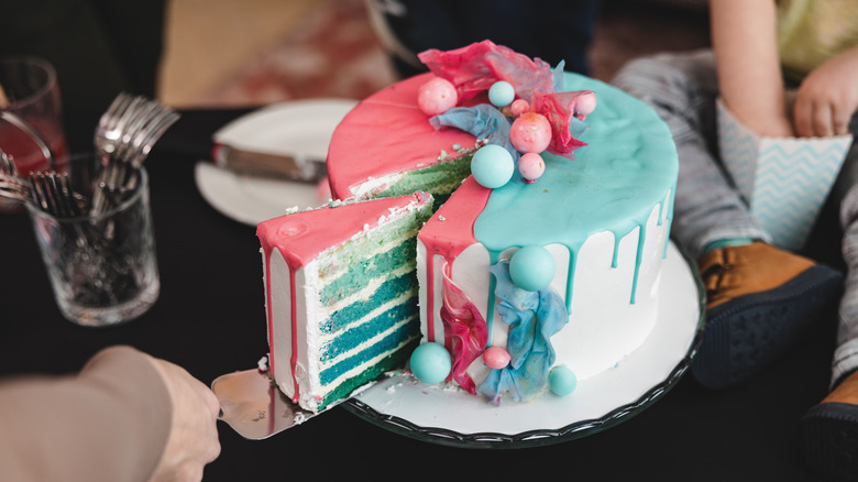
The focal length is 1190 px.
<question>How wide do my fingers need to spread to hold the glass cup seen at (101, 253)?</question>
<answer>6.9 cm</answer>
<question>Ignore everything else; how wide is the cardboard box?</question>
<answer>9.4 cm</answer>
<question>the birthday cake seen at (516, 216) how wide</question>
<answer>19.7 cm</answer>
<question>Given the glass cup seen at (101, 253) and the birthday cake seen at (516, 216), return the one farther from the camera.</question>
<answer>The glass cup</answer>
